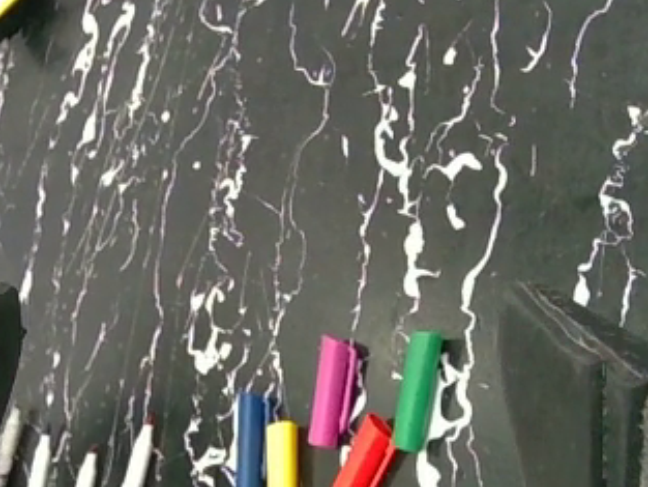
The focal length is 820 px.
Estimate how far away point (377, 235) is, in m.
0.328
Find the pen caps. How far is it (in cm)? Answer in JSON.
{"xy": [336, 436], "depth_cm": 31.0}
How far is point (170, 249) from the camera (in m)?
0.421
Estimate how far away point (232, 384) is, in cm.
36.2
